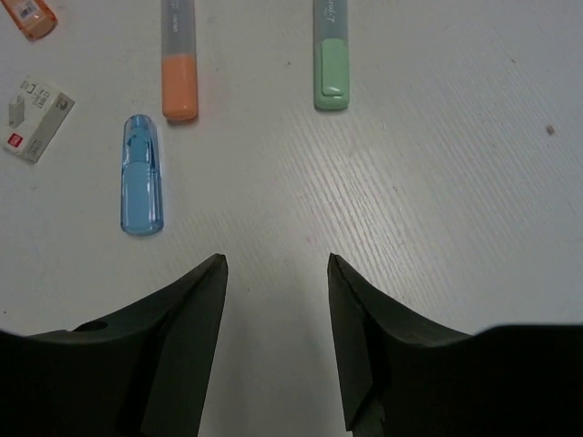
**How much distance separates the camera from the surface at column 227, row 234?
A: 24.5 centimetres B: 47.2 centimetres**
A

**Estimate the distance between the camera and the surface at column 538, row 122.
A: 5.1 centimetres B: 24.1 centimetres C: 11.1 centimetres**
B

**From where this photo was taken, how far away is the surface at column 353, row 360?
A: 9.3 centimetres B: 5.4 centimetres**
A

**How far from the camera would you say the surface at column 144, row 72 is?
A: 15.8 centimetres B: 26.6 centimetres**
B

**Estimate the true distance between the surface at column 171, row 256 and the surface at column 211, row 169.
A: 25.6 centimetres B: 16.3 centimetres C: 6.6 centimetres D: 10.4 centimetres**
C

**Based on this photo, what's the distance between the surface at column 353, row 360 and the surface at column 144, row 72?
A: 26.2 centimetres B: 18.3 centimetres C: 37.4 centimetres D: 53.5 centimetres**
A

